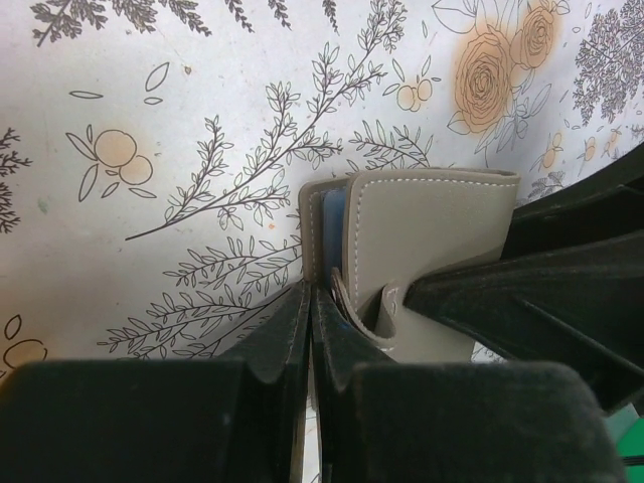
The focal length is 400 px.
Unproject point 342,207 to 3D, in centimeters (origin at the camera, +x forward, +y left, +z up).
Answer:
(13.5, -1.0, 1.3)

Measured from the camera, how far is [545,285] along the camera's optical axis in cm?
13.2

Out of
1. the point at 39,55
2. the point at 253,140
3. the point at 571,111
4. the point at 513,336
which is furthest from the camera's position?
the point at 571,111

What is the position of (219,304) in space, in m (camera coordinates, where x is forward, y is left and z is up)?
(0.134, 0.032, -0.020)

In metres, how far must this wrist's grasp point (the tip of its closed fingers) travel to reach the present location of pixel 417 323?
0.045

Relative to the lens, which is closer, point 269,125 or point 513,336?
point 269,125

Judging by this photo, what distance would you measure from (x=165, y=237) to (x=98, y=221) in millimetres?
19

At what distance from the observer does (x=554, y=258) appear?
0.131 meters

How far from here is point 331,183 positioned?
0.143 meters

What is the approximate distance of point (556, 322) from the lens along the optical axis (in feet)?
0.448

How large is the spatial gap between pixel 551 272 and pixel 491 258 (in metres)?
0.027

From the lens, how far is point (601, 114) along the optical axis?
23.9 centimetres

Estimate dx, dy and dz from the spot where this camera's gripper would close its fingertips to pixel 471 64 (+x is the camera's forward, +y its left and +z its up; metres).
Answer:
(0.017, -0.069, 0.095)

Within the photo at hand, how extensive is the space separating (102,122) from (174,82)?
0.022 m

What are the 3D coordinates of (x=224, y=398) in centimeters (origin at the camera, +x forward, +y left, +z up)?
(3.2, 0.7, -1.3)

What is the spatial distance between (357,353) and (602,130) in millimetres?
257

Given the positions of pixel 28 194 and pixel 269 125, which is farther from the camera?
pixel 269 125

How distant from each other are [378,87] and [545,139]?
0.125 meters

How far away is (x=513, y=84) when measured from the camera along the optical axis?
0.185 metres

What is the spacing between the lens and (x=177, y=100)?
10.8 centimetres

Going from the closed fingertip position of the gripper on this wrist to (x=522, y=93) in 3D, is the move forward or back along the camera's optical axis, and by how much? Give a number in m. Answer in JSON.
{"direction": "forward", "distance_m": 0.042}

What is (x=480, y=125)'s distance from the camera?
0.594ft

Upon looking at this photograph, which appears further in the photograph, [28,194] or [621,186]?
[621,186]

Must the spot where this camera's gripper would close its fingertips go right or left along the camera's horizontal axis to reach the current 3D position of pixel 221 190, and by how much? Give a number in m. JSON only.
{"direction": "left", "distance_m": 0.027}

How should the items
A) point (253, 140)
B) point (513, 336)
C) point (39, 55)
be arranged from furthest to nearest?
point (513, 336)
point (253, 140)
point (39, 55)

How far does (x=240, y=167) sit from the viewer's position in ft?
0.408
